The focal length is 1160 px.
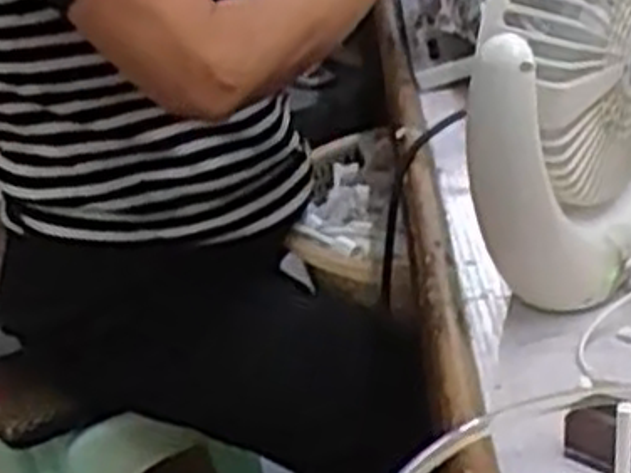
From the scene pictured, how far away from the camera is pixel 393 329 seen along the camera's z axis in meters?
1.020

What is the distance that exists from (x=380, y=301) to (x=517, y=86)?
51.4 cm

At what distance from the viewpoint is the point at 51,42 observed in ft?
2.926

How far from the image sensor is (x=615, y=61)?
565 mm

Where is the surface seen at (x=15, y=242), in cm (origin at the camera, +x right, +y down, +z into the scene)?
(-23.8, 0.5, 101.9)

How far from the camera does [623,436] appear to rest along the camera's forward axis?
17.86 inches

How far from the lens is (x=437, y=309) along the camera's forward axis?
2.044 ft

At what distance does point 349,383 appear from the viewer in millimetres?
997

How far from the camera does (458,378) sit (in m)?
0.579

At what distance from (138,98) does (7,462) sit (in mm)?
386

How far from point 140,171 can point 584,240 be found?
1.528 feet

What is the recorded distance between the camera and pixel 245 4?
0.804 m

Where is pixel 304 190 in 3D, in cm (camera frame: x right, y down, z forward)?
(-0.7, -4.1, 107.1)

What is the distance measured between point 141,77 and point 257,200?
254 mm

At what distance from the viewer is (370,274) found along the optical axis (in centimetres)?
102.2

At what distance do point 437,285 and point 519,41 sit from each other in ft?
0.562

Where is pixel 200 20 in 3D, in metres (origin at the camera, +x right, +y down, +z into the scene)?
(-0.074, -0.144, 0.813)
